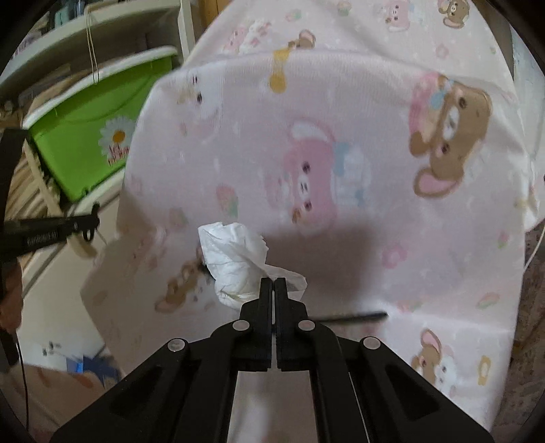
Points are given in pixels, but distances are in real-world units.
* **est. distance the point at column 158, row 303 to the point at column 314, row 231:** 7.0 in
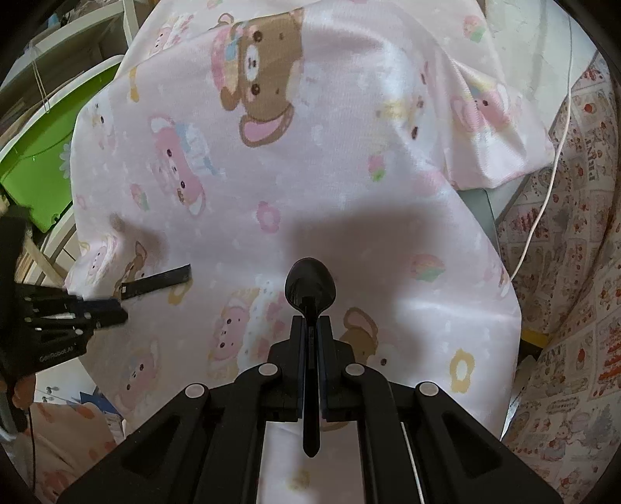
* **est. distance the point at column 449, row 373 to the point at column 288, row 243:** 6.2 in
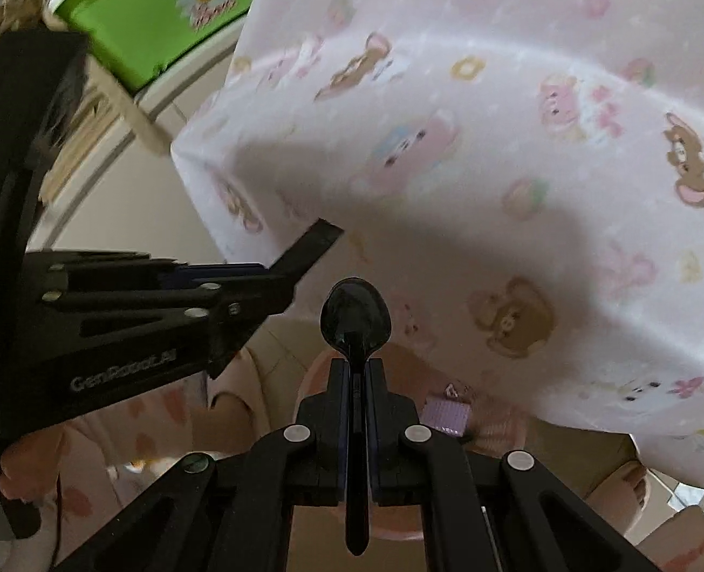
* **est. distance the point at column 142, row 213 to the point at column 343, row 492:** 22.9 in
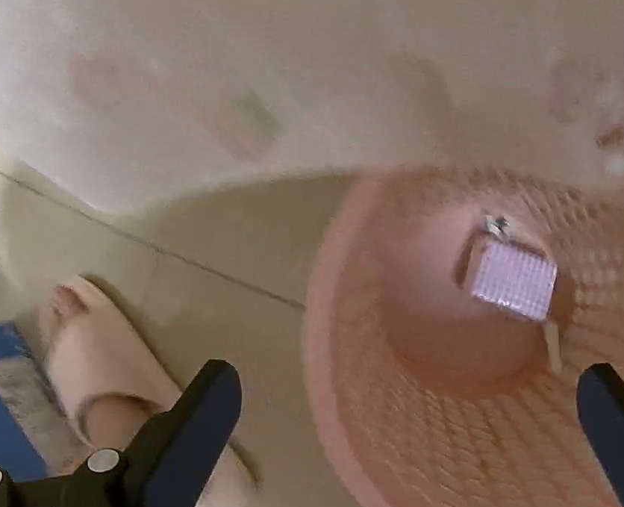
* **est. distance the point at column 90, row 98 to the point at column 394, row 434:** 8.9 in
